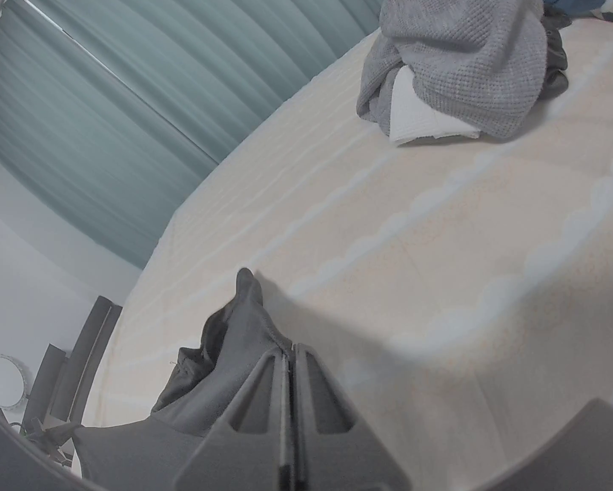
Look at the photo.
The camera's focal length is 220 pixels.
depth difference (the spot at pixel (x=116, y=288) farther than the spot at pixel (x=446, y=189)): 1652mm
the spot at pixel (x=191, y=227) to the spot at pixel (x=446, y=189) dist: 641mm
range to the spot at pixel (x=399, y=378): 99mm
proximity winner the spot at pixel (x=271, y=69) vs the spot at pixel (x=268, y=168): the spot at pixel (x=268, y=168)
the spot at pixel (x=191, y=227) camera range: 603mm
spatial distance the spot at pixel (x=116, y=288) to the spot at pixel (x=271, y=69): 2432mm
the spot at pixel (x=248, y=88) camera range: 1056mm
